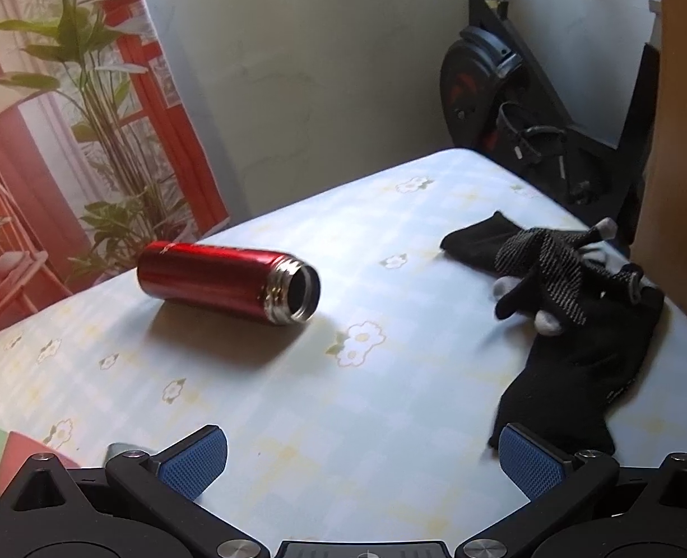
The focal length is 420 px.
Quick one: depth of the point at x=295, y=505? Round it. Reply in plain English.
Depth: 9 in.

Distance of the point at x=111, y=511 from the lens? Round it. Reply in plain English.
I'd estimate 3 in.

Is the spot at pixel x=498, y=88 further back in the scene than the point at x=683, y=282? (yes/no)
Yes.

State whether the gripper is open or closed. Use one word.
Open

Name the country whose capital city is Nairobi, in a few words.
Kenya

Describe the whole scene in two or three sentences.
A red metal flask without a lid lies on its side on a pale, flower-patterned surface, with black and grey gloves bunched up to the right. Behind it are a plain wall, a picture or curtain showing plants and a red frame, and some dark equipment. Two gripper fingers with blue pads reach in from the bottom of the view.

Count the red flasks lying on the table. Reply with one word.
One

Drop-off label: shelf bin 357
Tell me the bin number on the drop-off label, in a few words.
Bin 357

Quick check: how far is the spot at pixel x=498, y=88 from the point at x=111, y=511? Round it. Reply in plain English.
43 in or so.

